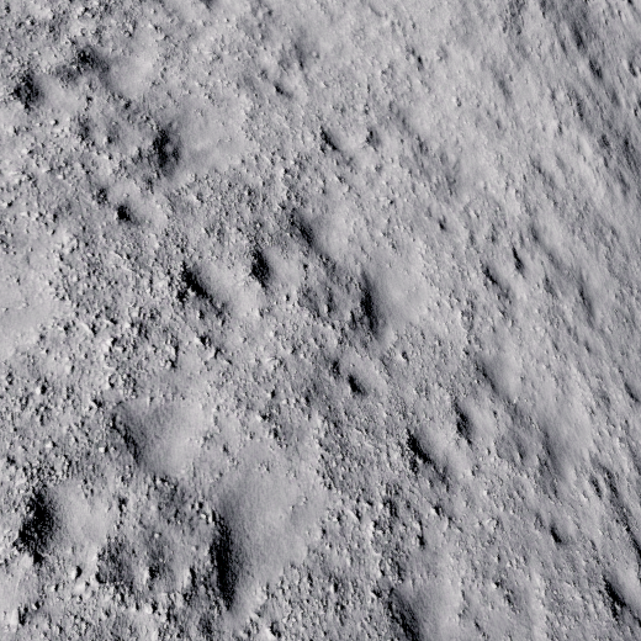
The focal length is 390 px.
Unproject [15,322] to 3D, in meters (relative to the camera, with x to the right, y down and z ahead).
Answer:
(-3.52, 0.03, 4.47)

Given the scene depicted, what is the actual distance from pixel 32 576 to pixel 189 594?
1513mm

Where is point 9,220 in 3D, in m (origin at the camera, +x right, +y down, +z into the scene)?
(-3.89, -1.24, 4.90)

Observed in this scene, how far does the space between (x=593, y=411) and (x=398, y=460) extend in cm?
477

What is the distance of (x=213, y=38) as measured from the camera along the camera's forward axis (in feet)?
24.7

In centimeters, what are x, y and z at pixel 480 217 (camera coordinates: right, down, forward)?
(344, -220, 874)

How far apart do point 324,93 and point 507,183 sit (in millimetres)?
4727

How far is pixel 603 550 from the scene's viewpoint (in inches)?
258

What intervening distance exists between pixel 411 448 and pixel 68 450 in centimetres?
447

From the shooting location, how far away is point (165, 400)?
15.6ft

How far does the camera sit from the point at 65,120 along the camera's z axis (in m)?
5.78

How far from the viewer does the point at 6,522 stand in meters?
3.73

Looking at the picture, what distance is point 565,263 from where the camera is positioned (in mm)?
9422

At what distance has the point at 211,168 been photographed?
255 inches

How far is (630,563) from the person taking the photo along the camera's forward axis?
21.9ft

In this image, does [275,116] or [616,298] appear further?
[616,298]

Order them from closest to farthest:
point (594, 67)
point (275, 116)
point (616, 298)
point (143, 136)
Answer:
point (143, 136), point (275, 116), point (616, 298), point (594, 67)

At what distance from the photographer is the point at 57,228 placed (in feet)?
16.7

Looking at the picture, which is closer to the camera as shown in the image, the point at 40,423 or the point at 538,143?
the point at 40,423

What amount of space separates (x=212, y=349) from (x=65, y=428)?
188 centimetres

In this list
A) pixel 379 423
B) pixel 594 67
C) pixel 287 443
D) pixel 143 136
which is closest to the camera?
pixel 287 443

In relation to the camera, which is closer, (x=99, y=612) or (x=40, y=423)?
(x=99, y=612)

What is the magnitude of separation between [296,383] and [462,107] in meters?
8.33
